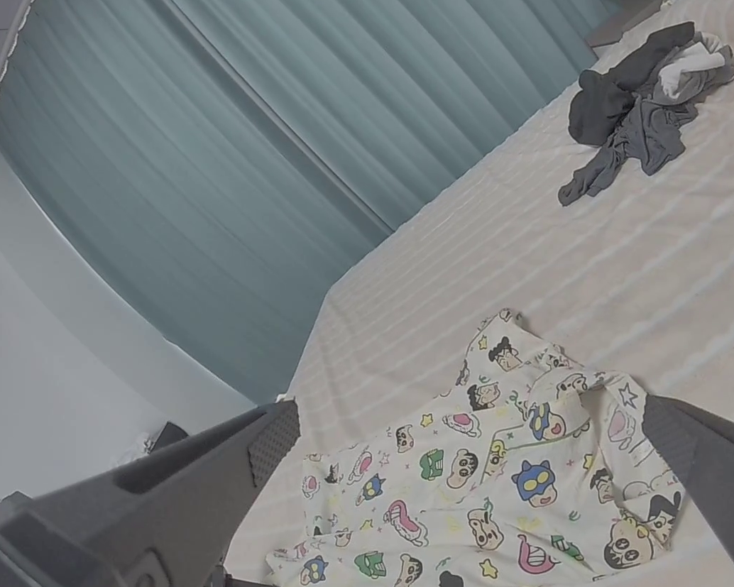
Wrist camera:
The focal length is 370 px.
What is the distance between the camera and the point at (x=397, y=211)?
Approximately 179 cm.

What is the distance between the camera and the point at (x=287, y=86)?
Approximately 155 cm.

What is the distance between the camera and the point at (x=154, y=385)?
Approximately 229 cm.

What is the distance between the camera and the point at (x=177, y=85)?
Approximately 162 cm.

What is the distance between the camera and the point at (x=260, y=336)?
Approximately 245 cm.

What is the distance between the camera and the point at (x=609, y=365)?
Approximately 36 cm.

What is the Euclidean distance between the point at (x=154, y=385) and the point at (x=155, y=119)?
Straight line: 157 cm.

